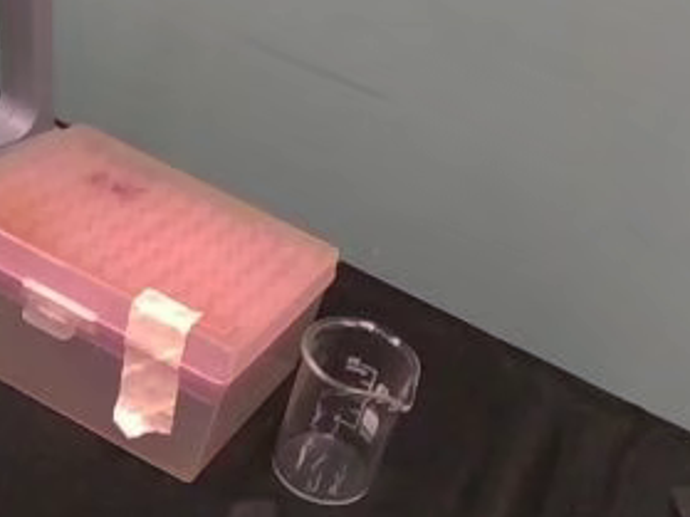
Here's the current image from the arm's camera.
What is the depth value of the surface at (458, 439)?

approximately 0.368 meters

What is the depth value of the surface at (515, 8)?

approximately 0.648 meters

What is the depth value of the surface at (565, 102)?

approximately 0.660 meters

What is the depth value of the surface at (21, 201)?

approximately 0.322 meters

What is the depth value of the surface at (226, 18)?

approximately 0.734 meters

